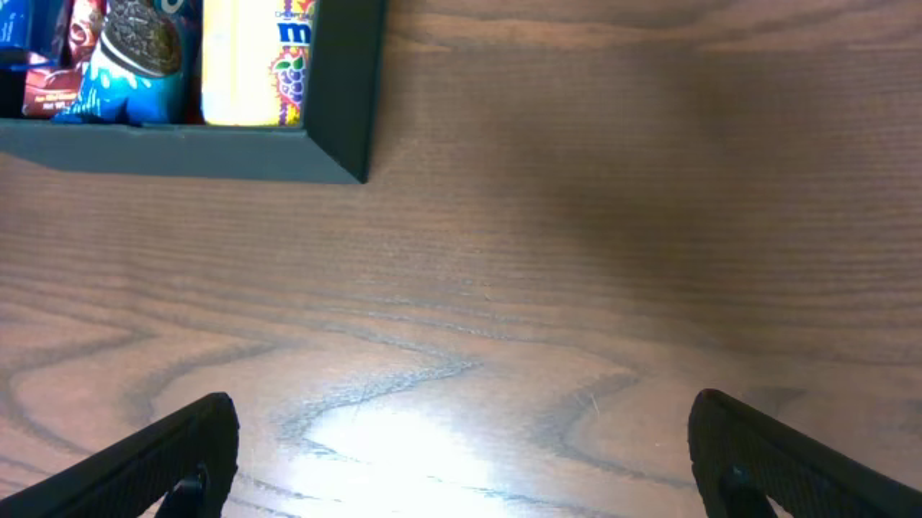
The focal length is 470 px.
Prompt: How far ahead, along the approach direction, is the blue cookie packet at (141, 62) from the gripper fingers? Roughly is fine.
Response: Something like 16 cm.

Prompt: Tell me whether the blue cookie packet at (141, 62) sits left of the fingers. Reply YES or NO.
Response: YES.

Prompt: Relative to the claw's center line in the wrist camera, how far up or down is the blue cookie packet at (141, 62)? Roughly is fine.
Response: Shift 6 cm up to line up.

